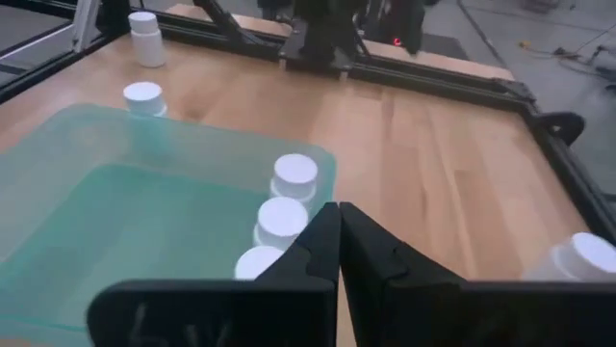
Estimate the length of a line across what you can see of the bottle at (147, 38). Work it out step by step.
Real span ≈ 4.2 cm
Edge pixels: (132, 42), (161, 36)
Span in pixels = √((161 - 132)² + (42 - 36)²) = 30 px
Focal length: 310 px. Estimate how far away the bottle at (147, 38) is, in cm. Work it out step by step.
Distance from the camera = focal length × real span / span in pixels = 310 × 4.2 / 30 = 43.4 cm
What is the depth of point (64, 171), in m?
0.29
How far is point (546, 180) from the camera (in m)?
0.41
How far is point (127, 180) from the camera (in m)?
0.32
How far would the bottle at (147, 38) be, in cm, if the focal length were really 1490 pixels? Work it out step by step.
Distance from the camera = focal length × real span / span in pixels = 1490 × 4.2 / 30 = 208.6 cm
